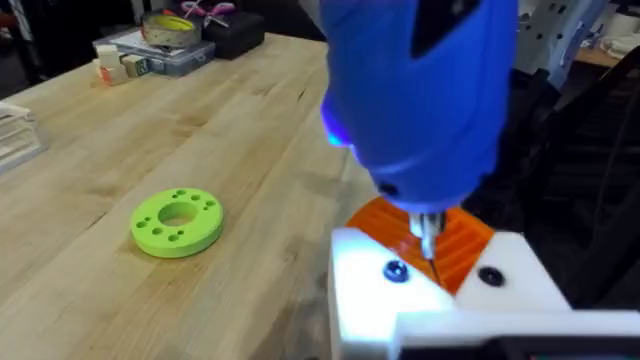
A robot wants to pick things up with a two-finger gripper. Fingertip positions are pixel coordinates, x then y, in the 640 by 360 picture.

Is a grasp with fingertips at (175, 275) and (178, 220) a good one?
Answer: Yes

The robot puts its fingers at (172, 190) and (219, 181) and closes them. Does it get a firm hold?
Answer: No

